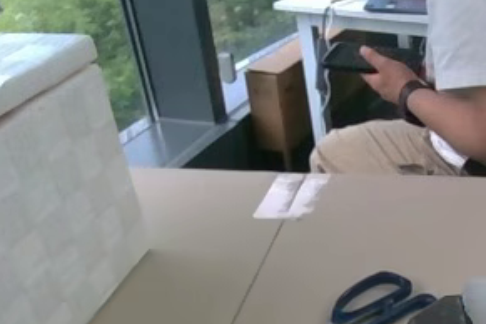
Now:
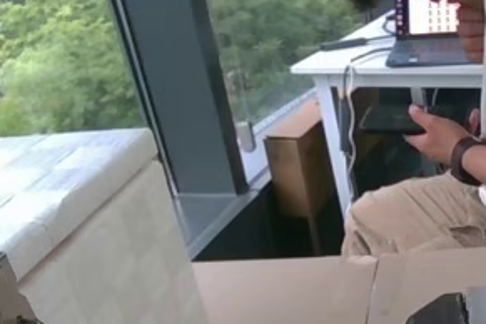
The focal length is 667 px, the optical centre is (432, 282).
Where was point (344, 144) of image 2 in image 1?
[320, 83]
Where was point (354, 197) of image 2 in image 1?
[324, 135]
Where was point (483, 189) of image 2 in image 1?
[431, 132]
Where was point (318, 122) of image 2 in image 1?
[298, 60]
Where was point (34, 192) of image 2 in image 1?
out of view
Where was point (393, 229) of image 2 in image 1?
[353, 165]
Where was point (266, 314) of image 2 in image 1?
[199, 214]
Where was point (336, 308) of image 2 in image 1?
[260, 213]
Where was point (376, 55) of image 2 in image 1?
out of view
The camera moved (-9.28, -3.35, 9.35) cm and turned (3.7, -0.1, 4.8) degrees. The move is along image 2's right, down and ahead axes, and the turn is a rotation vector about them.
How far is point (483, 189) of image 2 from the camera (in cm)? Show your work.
In image 1: (431, 132)
Lens distortion: small
Without the rotation = (431, 132) rotated by (-3.7, 0.1, -4.8) degrees = (422, 177)
Parallax in x = 422 - 483 = -61 px
Pixels from centre = 422 - 432 = -10 px
Depth = (focal length * move right - pixels from centre * move ahead) / parallax = (667 * (-9.28) - (-10) * 9.35) / (-61) = (-6189.76 - (-93.5)) / (-61) = -6096.26 / (-61) = 99.9 cm
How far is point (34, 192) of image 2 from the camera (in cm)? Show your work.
In image 1: out of view, so can't triangulate
Depth ≈ 33.0 cm
